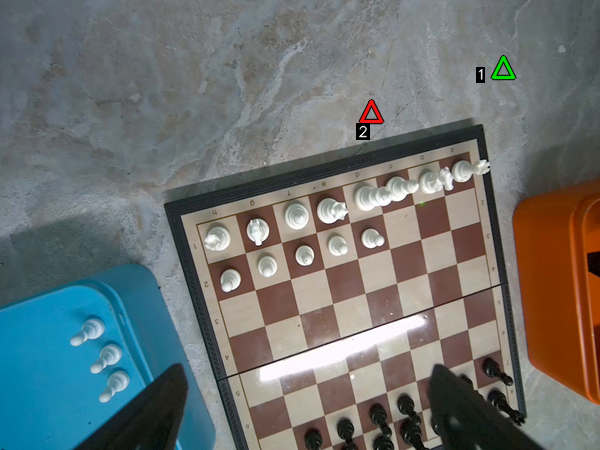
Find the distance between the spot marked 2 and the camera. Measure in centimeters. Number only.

23.4

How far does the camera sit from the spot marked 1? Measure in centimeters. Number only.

24.5

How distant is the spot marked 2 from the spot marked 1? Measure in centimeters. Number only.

14.1

